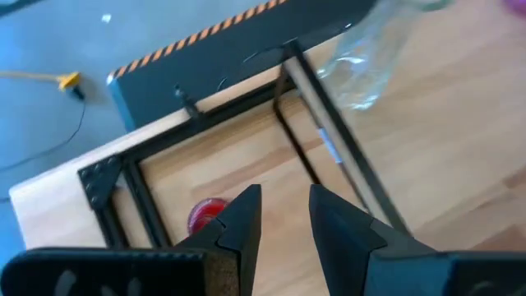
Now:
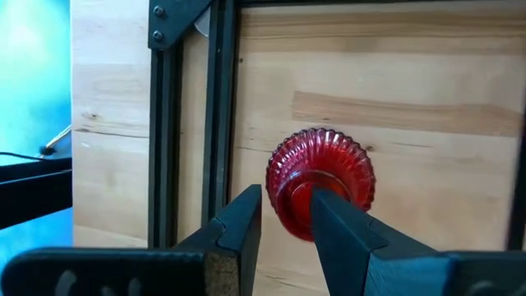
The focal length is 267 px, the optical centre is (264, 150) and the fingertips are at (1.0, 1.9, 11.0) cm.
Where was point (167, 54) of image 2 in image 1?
[105, 209]
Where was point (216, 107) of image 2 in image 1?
[149, 221]
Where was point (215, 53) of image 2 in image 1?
[135, 192]
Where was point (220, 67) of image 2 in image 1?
[141, 198]
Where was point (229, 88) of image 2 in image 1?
[152, 207]
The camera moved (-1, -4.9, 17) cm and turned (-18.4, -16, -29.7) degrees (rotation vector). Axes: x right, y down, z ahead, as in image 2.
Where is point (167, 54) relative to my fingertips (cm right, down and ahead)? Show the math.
In image 1: (105, 209)
Lens distortion: small
Without the rotation = (105, 209) rotated by (18.4, 16, 29.7) degrees = (202, 63)
Disparity in x = 202 - 167 = 35 px
Pixels from centre = 202 - 264 = -62 px
Depth = (focal length * move right - pixels from centre * move ahead) / disparity = (267 * (-1) - (-62) * 17) / 35 = (-267 - (-1054)) / 35 = 787 / 35 = 22.5 cm
Right of the camera = (x - centre x) * depth / focal length = (167 - 264) * 22.5 / 267 = -8.2 cm
Down from the camera = (y - centre y) * depth / focal length = (54 - 150) * 22.5 / 267 = -8.1 cm
From the fingertips = (right, down, depth) - fingertips = (-8.2, -8.1, 22.5) - (1.0, 1.9, 11.0) = (-9.2, -10.0, 11.5) cm
Between the fingers? no
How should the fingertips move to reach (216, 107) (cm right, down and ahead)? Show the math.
In image 1: (149, 221)
Lens distortion: small, but there's too little parallax to triangulate reliably
Estimated depth ~ 22.8 cm
Right of the camera = (x - centre x) * depth / focal length = (216 - 264) * 22.8 / 267 = -4.1 cm
Down from the camera = (y - centre y) * depth / focal length = (107 - 150) * 22.8 / 267 = -3.7 cm
From the fingertips = (right, down, depth) - fingertips = (-4.1, -3.7, 22.8) - (1.0, 1.9, 11.0) = (-5.1, -5.6, 11.8) cm
Between the fingers? no
